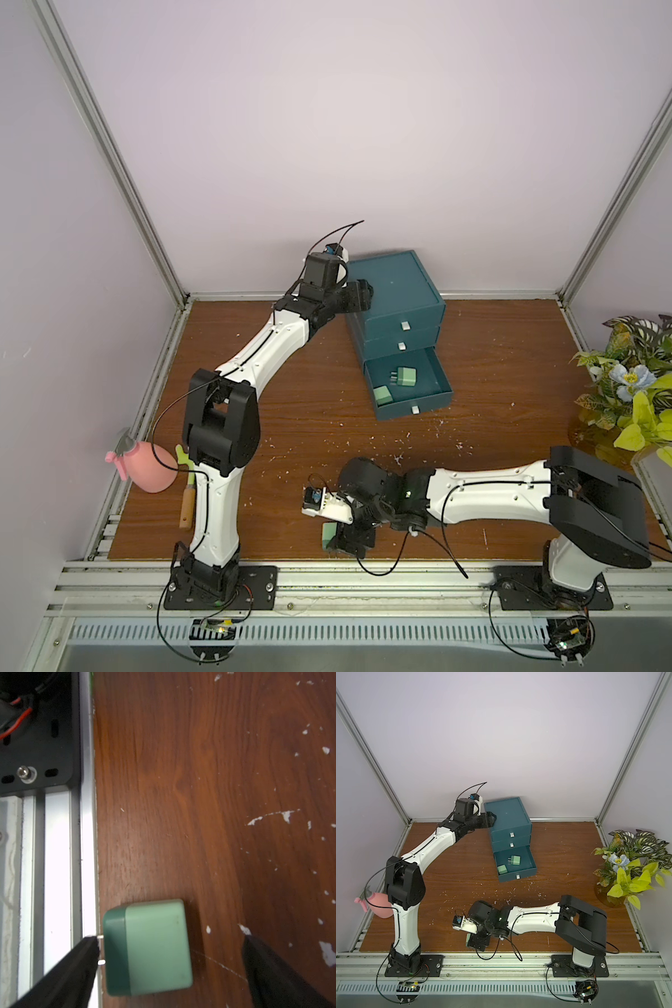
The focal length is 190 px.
How much lateral travel brings the tool tip in line with the mint green plug at (153,948)? -> It's 0.008 metres left.
how far is the aluminium rail at (57,846) off the gripper centerline, left or right? -> About 0.083 metres left, I think.
How far should the end effector advance along its axis to be level with the aluminium rail at (57,846)? -> That'd be 0.064 metres.
Please tell me the depth of the mint green plug at (153,948) as seen from the camera. -> It's 0.098 metres away.
